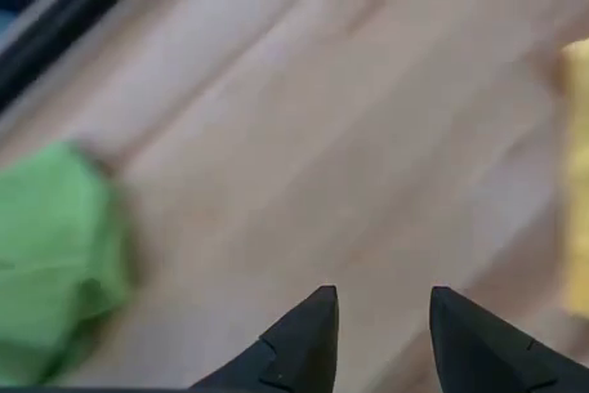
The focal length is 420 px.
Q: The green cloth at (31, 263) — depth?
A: 26.0 centimeters
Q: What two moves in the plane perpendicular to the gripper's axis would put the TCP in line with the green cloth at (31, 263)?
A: 21.2 centimeters left; 5.0 centimeters down
